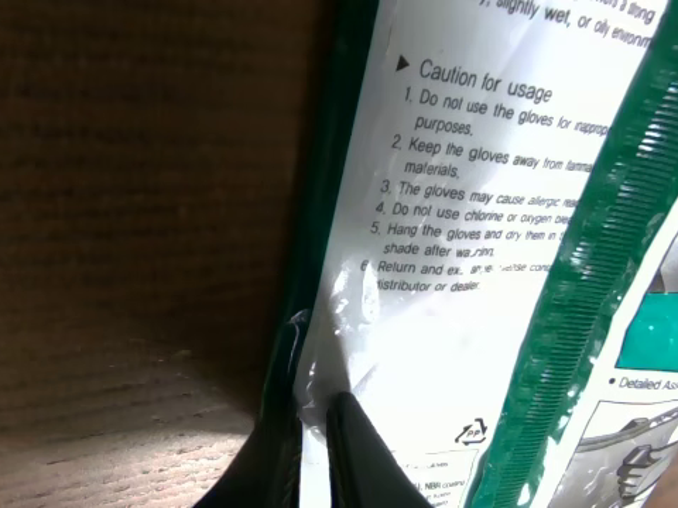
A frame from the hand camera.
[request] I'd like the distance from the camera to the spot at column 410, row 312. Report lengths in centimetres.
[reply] 8.8
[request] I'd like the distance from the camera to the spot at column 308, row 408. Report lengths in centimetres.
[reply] 8.7
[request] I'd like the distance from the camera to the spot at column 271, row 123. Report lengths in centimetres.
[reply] 6.8
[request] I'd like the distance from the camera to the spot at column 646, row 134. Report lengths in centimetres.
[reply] 9.3
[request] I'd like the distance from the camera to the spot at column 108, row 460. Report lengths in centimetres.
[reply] 8.2
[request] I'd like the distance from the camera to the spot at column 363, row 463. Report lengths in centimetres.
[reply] 6.4
